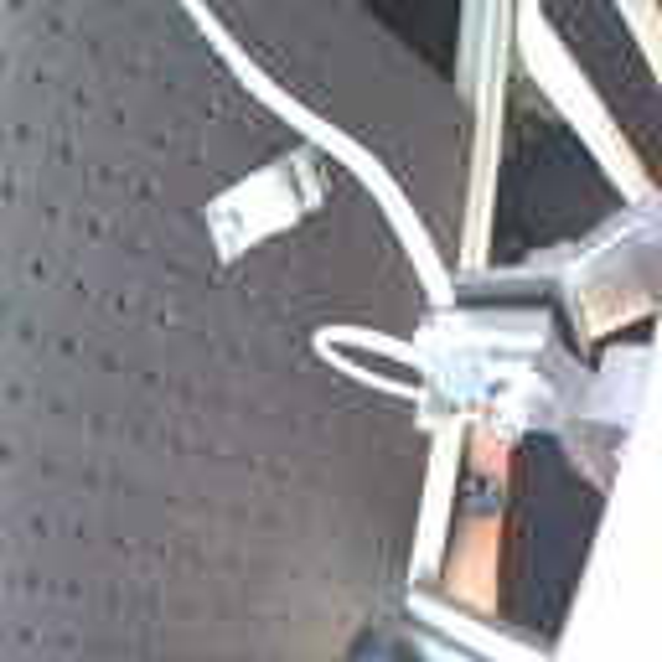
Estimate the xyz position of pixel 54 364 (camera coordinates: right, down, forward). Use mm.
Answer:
(-141, 14, 259)

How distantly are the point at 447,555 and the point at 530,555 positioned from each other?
15.0cm

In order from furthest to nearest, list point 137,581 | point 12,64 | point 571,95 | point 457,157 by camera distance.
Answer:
point 571,95
point 457,157
point 137,581
point 12,64

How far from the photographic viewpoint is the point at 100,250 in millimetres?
272

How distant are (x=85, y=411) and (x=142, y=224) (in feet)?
0.270

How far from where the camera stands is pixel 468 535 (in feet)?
1.956

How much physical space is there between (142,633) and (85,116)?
0.726ft

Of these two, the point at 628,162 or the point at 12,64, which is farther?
the point at 628,162

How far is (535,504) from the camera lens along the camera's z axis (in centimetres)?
69.3

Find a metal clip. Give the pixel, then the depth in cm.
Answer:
(266,204), 32.0 cm

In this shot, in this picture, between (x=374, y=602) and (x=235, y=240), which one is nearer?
(x=235, y=240)

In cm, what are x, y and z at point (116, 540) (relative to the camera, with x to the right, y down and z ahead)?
(-11.6, 8.8, 27.9)

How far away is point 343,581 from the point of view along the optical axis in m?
0.375

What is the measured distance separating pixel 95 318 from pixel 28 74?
104mm

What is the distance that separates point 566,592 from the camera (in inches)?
24.84

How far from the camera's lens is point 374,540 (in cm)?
39.2

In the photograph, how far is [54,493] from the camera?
25.8 centimetres

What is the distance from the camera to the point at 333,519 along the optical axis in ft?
1.207
